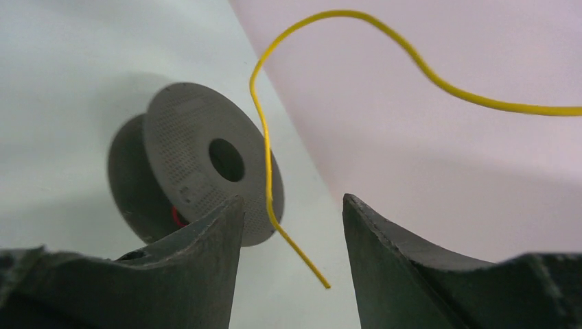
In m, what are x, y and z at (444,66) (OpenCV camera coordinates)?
(0.304, -0.201, 0.590)

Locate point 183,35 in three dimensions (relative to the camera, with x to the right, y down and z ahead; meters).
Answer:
(-0.186, -0.221, 0.497)

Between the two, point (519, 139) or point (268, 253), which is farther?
point (519, 139)

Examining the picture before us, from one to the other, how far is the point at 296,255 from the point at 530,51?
1.831 feet

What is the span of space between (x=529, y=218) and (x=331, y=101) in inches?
18.42

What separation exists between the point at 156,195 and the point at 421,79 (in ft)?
1.810

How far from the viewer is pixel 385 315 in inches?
3.12

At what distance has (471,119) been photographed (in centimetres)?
58.7

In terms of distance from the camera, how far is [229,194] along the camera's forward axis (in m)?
0.308

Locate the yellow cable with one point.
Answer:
(266, 157)

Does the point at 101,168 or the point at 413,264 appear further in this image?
the point at 101,168

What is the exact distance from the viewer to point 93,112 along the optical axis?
29.6 centimetres

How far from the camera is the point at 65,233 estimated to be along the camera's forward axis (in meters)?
0.229

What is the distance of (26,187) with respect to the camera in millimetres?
222

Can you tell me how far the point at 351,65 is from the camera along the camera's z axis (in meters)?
0.658

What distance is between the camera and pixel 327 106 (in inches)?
27.25

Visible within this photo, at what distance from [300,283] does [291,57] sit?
509 millimetres

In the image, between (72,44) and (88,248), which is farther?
(72,44)
